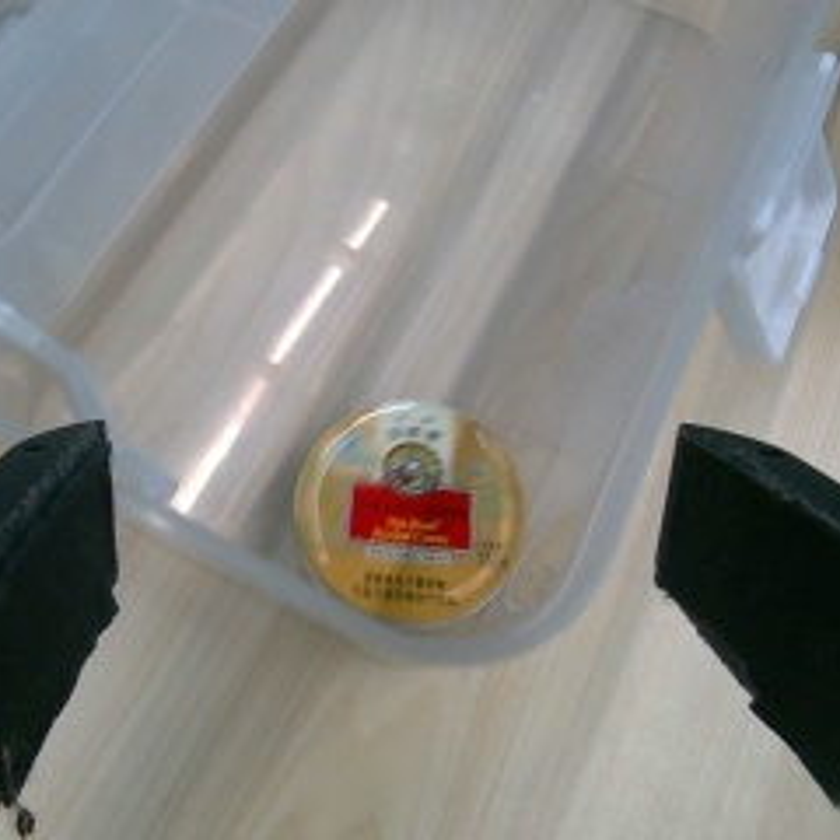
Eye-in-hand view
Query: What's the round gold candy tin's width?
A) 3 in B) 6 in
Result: A)
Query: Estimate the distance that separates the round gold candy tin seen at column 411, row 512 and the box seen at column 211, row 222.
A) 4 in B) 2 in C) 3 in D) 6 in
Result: D)
